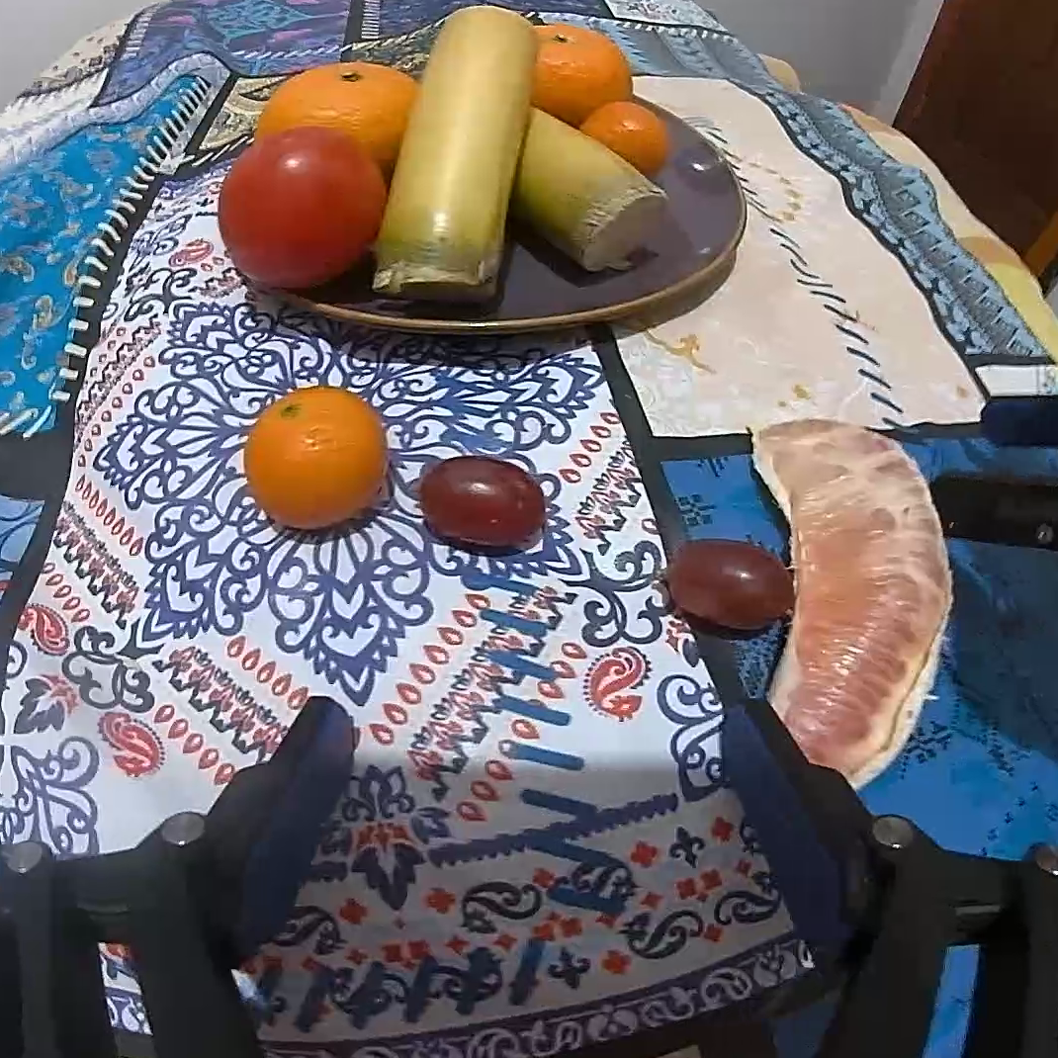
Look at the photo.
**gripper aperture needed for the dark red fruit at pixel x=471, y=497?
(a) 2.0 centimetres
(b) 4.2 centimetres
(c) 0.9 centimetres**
(a) 2.0 centimetres

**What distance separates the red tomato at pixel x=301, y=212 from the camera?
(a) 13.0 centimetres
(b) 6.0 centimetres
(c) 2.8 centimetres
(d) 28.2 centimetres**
(a) 13.0 centimetres

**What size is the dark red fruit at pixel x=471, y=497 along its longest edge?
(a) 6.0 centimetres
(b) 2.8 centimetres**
(b) 2.8 centimetres

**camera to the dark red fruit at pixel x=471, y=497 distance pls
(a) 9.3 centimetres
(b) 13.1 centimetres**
(b) 13.1 centimetres

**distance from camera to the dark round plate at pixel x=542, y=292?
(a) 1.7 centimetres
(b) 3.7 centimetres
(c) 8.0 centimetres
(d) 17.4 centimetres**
(d) 17.4 centimetres

